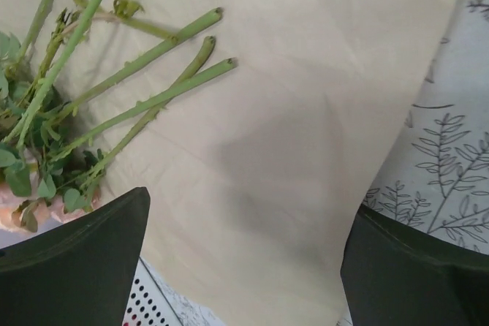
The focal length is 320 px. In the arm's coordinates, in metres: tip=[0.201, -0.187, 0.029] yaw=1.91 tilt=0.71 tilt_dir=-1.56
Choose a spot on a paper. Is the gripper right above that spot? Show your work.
Paper: pixel (256, 159)
Spot straight below the gripper: (267, 169)
Error right in the image ≈ -0.008 m
Error up in the image ≈ 0.003 m
Image right, in the arm's axes = (cos(yaw), sin(yaw)) = (cos(1.91), sin(1.91)) = (-0.333, 0.943)
Image up, in the arm's axes = (-sin(yaw), cos(yaw)) = (-0.943, -0.333)
Move = error right × image right + error up × image up = -0.008 × (-0.333, 0.943) + 0.003 × (-0.943, -0.333) = (0.000, -0.009) m
New position = tip + move = (0.201, -0.187) + (0.000, -0.009) = (0.201, -0.196) m
Distance to move = √(0.000² + (-0.009)²) = 0.009 m
Lined up (within 0.02 m)? 0.009 < 0.02, so yes
